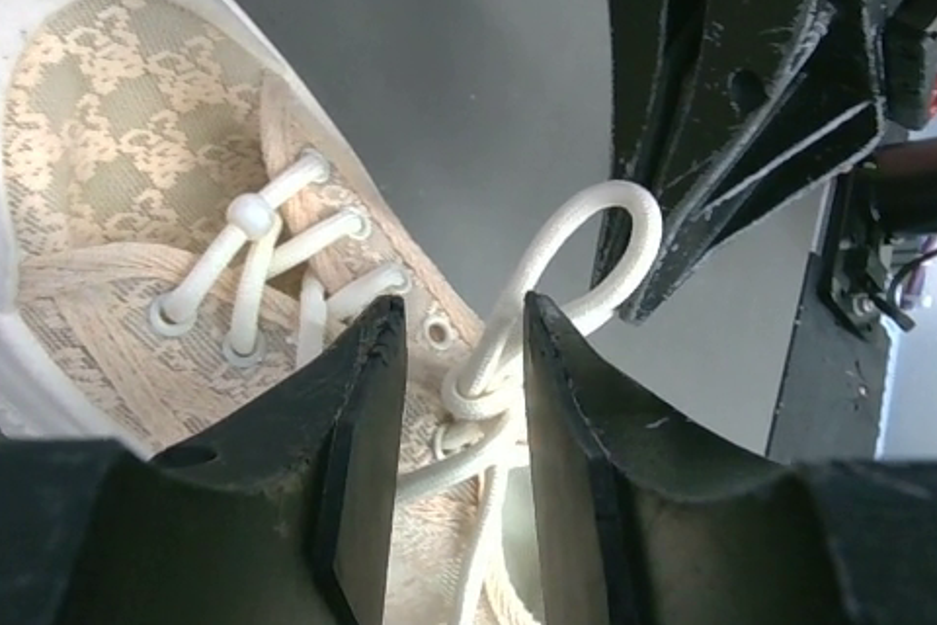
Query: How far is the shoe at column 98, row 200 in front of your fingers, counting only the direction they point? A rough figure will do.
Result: 2 centimetres
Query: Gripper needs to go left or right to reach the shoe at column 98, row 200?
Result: left
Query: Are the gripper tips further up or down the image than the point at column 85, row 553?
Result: up
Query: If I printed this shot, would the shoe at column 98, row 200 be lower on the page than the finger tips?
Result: no
